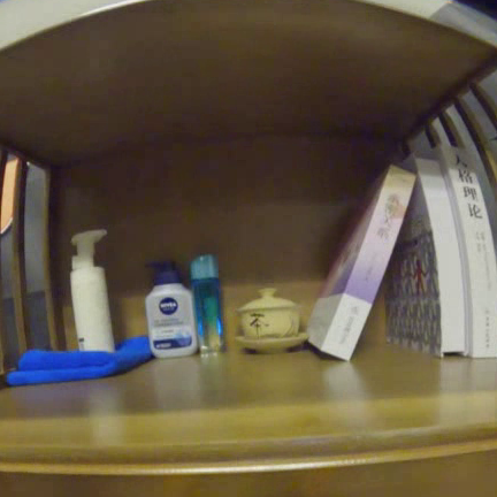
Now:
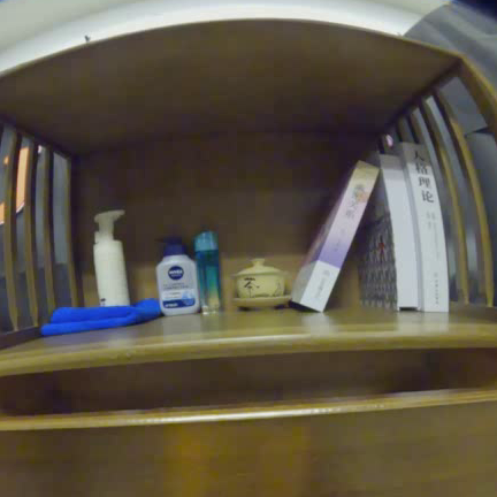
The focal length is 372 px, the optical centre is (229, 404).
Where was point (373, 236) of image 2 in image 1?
[407, 260]
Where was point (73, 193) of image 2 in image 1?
[51, 210]
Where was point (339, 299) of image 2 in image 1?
[365, 339]
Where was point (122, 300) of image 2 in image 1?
[104, 340]
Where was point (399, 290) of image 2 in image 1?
[444, 331]
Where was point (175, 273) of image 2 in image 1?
[167, 306]
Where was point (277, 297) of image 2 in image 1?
[291, 337]
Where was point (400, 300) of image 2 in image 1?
[445, 344]
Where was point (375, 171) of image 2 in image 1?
[411, 179]
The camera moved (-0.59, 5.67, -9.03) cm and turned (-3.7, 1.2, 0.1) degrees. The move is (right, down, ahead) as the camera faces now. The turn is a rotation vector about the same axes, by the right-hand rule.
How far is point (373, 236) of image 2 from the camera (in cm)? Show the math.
Same point in image 1: (407, 260)
Lens distortion: too large to triangulate
Depth ≈ 43.7 cm
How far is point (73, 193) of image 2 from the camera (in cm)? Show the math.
Same point in image 1: (51, 210)
Lens distortion: too large to triangulate
Depth ≈ 49.6 cm
